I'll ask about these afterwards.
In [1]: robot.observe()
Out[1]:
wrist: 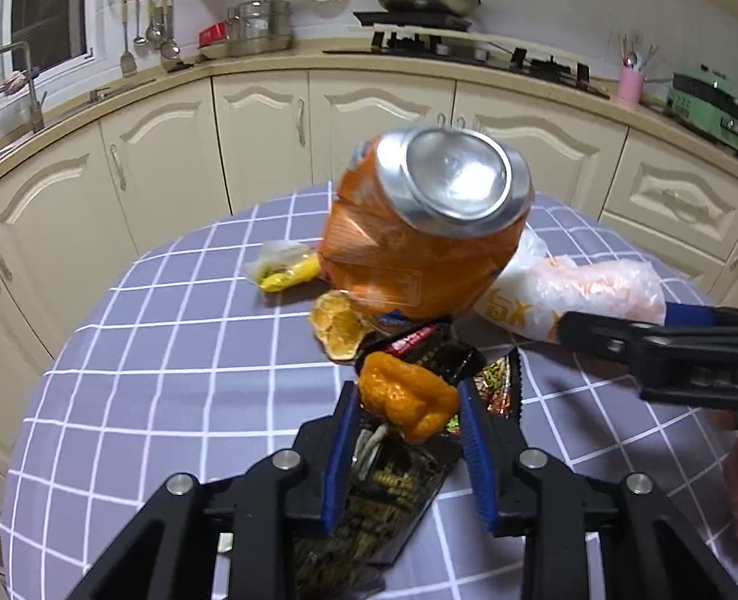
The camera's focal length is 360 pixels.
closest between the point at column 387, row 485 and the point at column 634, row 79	The point at column 387, row 485
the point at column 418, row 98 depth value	0.765 m
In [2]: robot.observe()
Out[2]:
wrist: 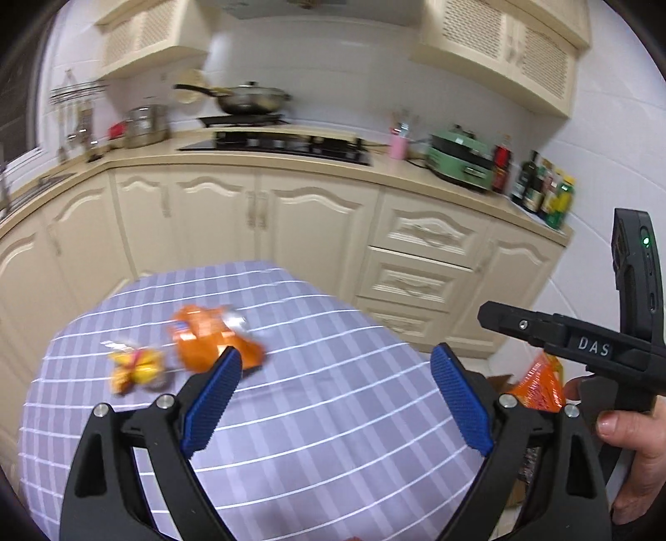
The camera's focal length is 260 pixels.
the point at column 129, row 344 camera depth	0.237 m
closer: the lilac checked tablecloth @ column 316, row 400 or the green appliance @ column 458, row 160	The lilac checked tablecloth
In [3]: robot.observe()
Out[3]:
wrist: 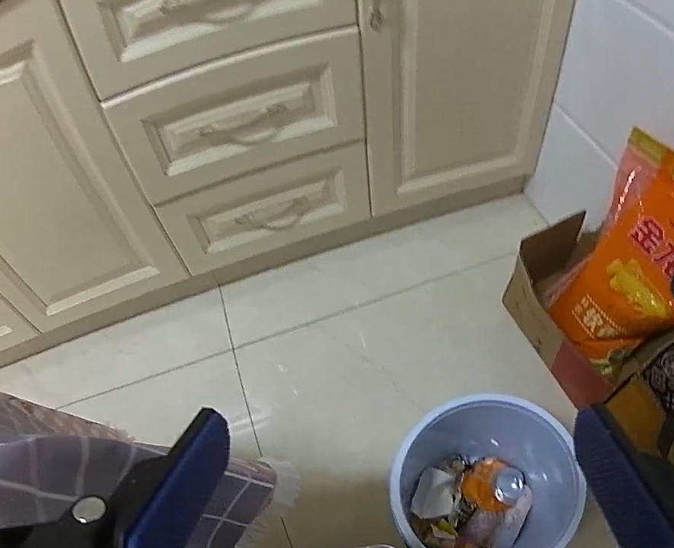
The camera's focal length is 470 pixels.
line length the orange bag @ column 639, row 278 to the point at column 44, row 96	0.969 m
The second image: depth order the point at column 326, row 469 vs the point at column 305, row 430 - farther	The point at column 305, row 430
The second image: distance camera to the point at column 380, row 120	1.097 m
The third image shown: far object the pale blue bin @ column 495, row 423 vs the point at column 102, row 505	The pale blue bin @ column 495, row 423
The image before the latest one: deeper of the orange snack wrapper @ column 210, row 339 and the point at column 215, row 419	The orange snack wrapper @ column 210, row 339
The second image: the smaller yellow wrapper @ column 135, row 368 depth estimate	0.196 m
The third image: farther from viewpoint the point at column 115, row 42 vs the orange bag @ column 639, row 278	The orange bag @ column 639, row 278
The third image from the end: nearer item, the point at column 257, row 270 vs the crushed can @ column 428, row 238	The crushed can @ column 428, row 238
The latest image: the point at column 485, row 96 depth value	0.819 m
